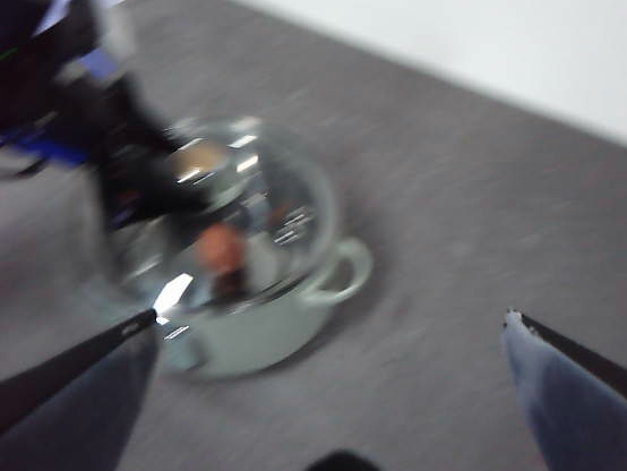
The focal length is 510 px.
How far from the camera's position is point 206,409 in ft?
1.62

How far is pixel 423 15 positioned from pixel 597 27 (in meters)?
0.26

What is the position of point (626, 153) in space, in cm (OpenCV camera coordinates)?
(46.1, -12.1, 73.5)

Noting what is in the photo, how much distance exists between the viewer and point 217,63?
2.800ft

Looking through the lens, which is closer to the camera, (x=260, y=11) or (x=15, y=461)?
(x=15, y=461)

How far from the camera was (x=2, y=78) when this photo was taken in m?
0.32

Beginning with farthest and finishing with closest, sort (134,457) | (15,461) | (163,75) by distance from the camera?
(163,75) > (134,457) > (15,461)

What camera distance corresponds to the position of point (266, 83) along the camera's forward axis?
824mm

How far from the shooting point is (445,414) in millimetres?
493

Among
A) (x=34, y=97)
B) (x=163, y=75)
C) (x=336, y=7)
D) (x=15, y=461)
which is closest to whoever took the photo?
(x=15, y=461)

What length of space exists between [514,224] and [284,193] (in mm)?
308

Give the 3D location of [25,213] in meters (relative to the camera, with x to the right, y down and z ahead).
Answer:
(-0.348, -0.027, 0.637)

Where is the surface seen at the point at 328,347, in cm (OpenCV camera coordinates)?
(1.6, 11.7, 53.6)

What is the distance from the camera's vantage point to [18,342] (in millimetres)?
531

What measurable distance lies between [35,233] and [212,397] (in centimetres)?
30.3

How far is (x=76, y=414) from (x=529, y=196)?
674mm

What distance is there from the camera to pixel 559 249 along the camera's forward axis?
620 millimetres

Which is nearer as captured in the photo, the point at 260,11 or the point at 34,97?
the point at 34,97

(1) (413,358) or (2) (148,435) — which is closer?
(2) (148,435)

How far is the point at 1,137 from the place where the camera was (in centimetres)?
34.2

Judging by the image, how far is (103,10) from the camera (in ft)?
1.20

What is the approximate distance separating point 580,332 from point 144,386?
546 millimetres

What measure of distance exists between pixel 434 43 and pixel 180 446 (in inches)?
27.35
